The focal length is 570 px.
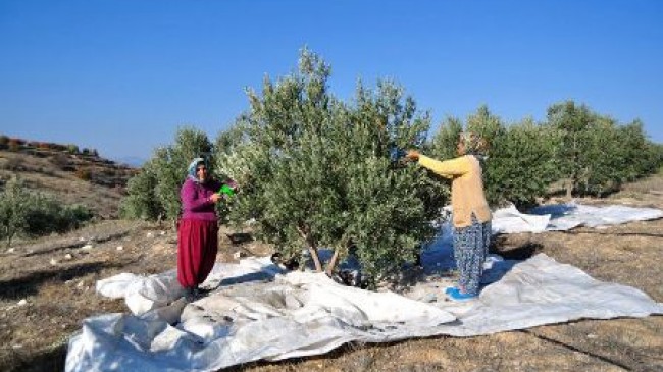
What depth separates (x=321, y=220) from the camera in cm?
802

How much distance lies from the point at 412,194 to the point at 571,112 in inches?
900

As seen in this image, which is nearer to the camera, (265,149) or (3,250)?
(265,149)

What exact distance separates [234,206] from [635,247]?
8.94m

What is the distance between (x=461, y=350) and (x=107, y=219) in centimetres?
2927

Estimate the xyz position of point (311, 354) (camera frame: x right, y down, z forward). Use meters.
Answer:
(-0.22, 1.84, 6.18)

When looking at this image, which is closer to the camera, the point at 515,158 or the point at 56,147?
the point at 515,158

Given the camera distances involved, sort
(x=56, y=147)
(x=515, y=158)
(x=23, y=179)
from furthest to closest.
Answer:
(x=56, y=147), (x=23, y=179), (x=515, y=158)

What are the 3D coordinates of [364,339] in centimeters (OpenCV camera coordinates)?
(37, 173, 638)

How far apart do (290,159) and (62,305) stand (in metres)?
4.26

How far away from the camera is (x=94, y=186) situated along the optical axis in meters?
45.8

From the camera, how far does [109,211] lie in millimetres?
36875

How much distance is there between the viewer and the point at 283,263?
10.4 m

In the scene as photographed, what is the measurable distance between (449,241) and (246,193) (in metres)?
5.76

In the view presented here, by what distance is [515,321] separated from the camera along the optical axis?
705 centimetres

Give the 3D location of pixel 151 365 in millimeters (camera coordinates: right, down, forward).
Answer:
(-1828, 1823, 5754)

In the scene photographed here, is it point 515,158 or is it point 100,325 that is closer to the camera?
point 100,325

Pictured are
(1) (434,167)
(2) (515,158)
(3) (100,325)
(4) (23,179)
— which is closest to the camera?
(3) (100,325)

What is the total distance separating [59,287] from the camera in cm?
1018

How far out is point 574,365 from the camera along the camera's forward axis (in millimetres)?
5855

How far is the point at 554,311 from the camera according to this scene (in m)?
7.38

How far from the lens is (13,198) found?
61.7 ft

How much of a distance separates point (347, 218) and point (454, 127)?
11419mm
